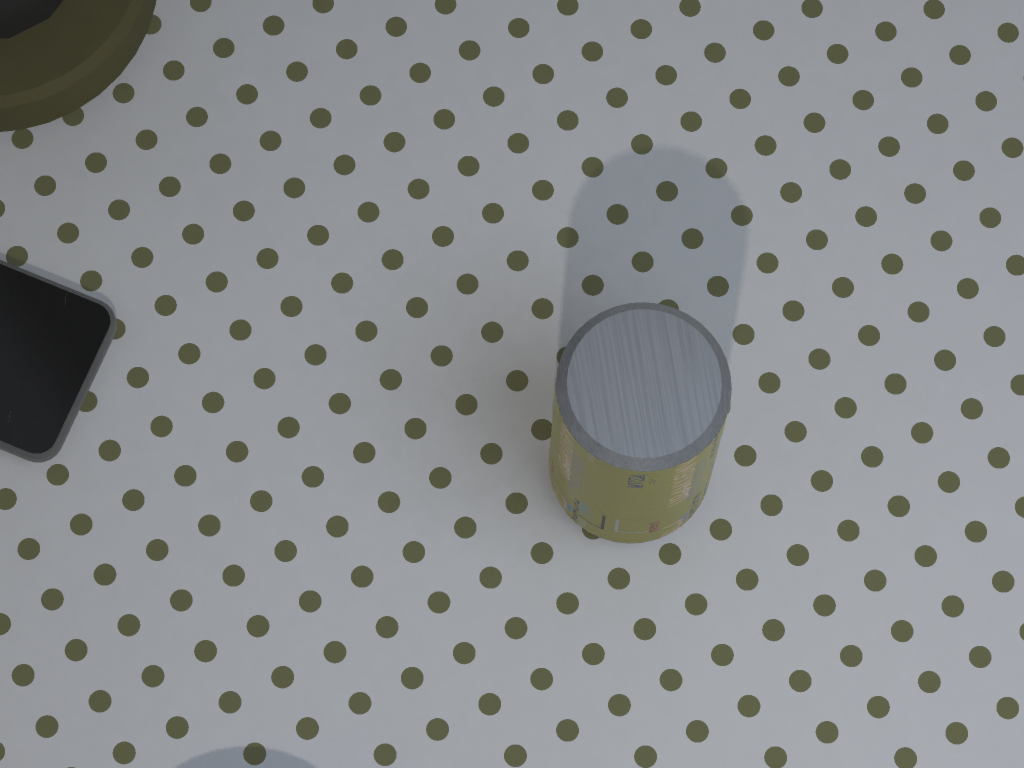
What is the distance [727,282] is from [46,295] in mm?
280

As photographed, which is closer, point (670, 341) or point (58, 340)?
point (670, 341)

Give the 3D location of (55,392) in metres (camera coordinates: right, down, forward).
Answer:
(-0.186, 0.003, 1.415)

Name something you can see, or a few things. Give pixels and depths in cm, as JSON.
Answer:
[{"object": "can", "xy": [637, 421], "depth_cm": 129.7}]

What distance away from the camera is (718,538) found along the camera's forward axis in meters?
1.410

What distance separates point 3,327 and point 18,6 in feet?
0.429

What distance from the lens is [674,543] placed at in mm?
1409

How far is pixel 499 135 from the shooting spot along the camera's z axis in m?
1.458

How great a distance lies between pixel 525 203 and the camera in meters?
1.449

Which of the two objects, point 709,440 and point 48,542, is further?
point 48,542

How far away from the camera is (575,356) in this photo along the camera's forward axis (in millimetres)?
1303

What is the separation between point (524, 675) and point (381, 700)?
5.8 cm

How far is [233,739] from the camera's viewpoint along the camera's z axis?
1384mm

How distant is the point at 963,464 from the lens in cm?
142.0

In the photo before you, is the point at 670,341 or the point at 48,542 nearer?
the point at 670,341

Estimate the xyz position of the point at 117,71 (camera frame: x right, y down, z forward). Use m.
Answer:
(-0.165, -0.130, 1.453)

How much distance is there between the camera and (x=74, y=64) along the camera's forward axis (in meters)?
1.427

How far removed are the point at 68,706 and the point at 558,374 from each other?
0.249 m
